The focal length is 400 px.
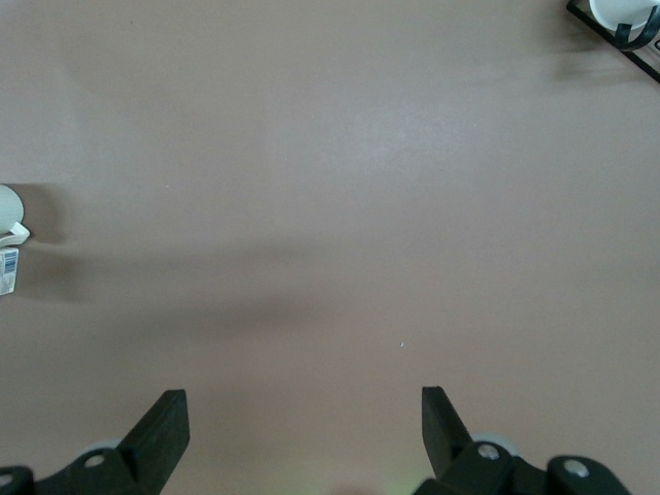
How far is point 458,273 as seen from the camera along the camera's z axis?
623 mm

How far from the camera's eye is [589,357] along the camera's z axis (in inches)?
25.55

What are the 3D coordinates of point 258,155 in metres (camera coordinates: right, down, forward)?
(-0.110, -0.139, 0.591)

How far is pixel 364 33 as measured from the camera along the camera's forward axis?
22.18 inches

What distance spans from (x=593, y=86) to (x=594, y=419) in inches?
21.13

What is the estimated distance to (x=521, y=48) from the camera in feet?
1.862

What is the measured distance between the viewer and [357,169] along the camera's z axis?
0.596 m

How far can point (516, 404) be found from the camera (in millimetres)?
662

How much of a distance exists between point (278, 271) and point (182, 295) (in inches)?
6.24

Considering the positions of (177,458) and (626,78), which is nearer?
(177,458)

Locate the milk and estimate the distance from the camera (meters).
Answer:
(9,271), 0.611 meters

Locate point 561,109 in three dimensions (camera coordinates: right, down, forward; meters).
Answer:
(0.337, -0.205, 0.582)

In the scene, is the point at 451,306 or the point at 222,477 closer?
the point at 451,306

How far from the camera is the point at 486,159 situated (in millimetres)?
594

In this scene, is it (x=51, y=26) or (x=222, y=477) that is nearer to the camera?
(x=51, y=26)

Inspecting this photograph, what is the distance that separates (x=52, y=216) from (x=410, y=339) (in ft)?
1.933

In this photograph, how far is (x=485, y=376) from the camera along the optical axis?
0.654 metres

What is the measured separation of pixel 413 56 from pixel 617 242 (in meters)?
0.426
